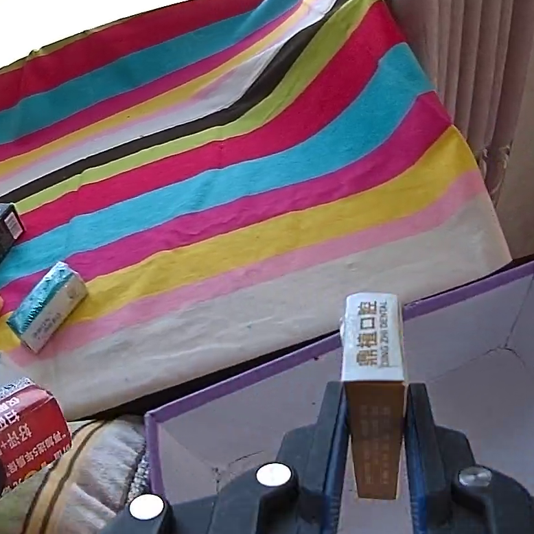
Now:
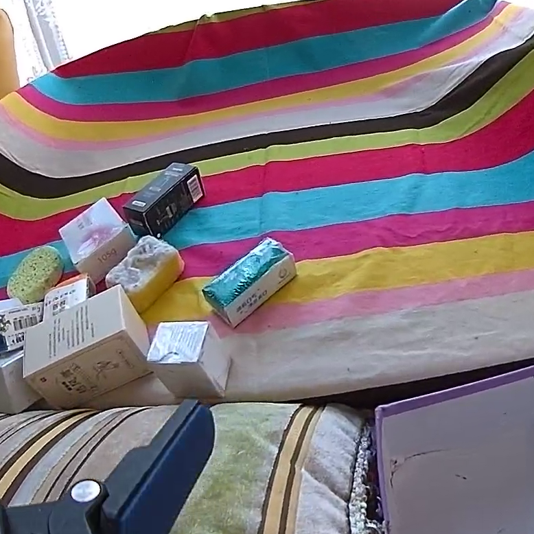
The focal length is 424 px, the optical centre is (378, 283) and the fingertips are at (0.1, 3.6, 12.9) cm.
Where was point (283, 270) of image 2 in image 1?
[71, 291]
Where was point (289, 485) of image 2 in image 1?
[54, 499]
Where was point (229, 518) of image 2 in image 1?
out of view
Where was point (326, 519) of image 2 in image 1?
[87, 530]
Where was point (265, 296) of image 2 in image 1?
[60, 319]
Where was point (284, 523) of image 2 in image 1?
out of view
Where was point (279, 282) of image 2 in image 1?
[70, 303]
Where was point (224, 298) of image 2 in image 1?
[20, 326]
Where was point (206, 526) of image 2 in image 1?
out of view
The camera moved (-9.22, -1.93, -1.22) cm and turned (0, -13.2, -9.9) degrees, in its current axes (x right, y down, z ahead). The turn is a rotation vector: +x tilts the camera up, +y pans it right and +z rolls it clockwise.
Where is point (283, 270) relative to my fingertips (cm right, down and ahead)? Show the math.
Same point in image 1: (71, 291)
Lens distortion: too large to triangulate
Estimated depth ≈ 32.0 cm
Right of the camera = (x - centre x) · depth / focal length = (283 - 378) · 32.0 / 424 = -7.2 cm
Down from the camera = (y - centre y) · depth / focal length = (270 - 283) · 32.0 / 424 = -1.0 cm
Offset = (right, down, depth) - fingertips = (-7.2, -1.0, 32.0) - (0.1, 3.6, 12.9) = (-7.3, -4.6, 19.1) cm
Between the fingers? no
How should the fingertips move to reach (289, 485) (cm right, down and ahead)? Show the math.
Same point in image 1: (54, 499)
Lens distortion: too large to triangulate
Estimated depth ≈ 18.4 cm
Right of the camera ≈ -4.3 cm
Down from the camera ≈ 9.7 cm
Offset = (right, down, depth) - fingertips = (-4.3, 9.7, 18.4) - (0.1, 3.6, 12.9) = (-4.4, 6.1, 5.5) cm
Between the fingers? no
